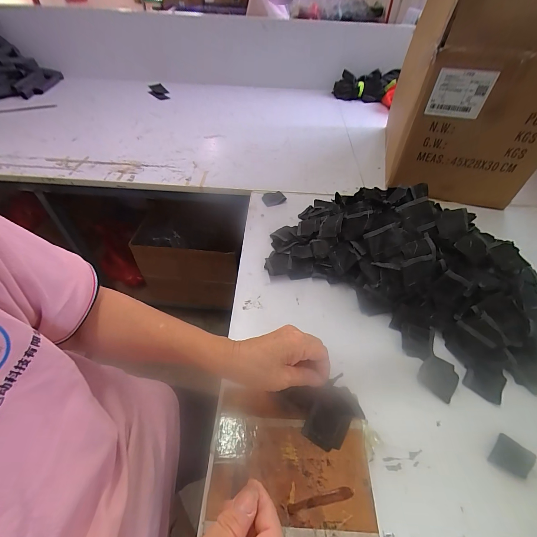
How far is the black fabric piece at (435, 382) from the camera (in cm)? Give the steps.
Edge pixels: (419, 368), (456, 388)
True size ≈ 6.0 cm
Apparent size = √((456 − 419)² + (388 − 368)²) = 42 px
Focal length ≈ 270 px
Distance from the camera = focal length × true size ÷ apparent size = 270 × 6.0 ÷ 42 = 38.6 cm
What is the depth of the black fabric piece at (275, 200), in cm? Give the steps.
Edge pixels: (262, 201), (286, 197)
True size ≈ 6.1 cm
Apparent size = √((286 − 262)² + (201 − 197)²) = 24 px
Distance from the camera = focal length × true size ÷ apparent size = 270 × 6.1 ÷ 24 = 68.6 cm
